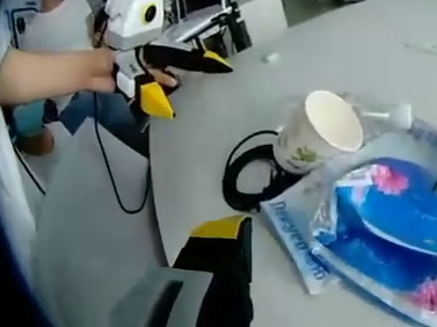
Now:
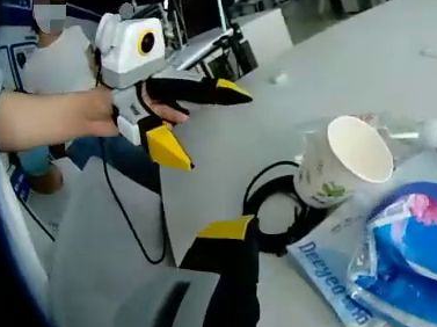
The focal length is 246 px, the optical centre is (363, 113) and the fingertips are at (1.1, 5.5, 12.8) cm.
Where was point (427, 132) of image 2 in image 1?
[397, 114]
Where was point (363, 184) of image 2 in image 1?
[333, 151]
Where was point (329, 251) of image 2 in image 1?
[298, 210]
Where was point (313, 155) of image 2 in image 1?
[291, 124]
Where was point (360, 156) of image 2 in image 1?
[332, 126]
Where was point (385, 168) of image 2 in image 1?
[354, 139]
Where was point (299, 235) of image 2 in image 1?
[273, 195]
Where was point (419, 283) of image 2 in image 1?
[373, 244]
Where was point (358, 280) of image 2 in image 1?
[319, 236]
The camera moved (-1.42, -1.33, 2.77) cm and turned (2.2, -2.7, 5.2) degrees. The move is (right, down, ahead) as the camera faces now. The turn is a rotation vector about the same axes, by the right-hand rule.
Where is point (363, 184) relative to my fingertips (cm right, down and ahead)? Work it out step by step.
Match in image 1: (333, 151)
Lens distortion: too large to triangulate
Depth by eye ≈ 19.7 cm
Right of the camera ≈ 0.0 cm
Down from the camera ≈ 5.9 cm
Offset = (right, down, depth) - fingertips = (0.0, 5.9, 19.7) - (1.1, 5.5, 12.8) = (-1.1, 0.4, 6.9) cm
Between the fingers? no
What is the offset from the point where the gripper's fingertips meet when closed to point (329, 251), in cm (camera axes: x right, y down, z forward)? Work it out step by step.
Match in image 1: (298, 210)
Lens distortion: too large to triangulate
Depth by eye ≈ 19.1 cm
Right of the camera ≈ -3.0 cm
Down from the camera ≈ 12.1 cm
Offset = (right, down, depth) - fingertips = (-3.0, 12.1, 19.1) - (1.1, 5.5, 12.8) = (-4.1, 6.6, 6.3) cm
Between the fingers? no
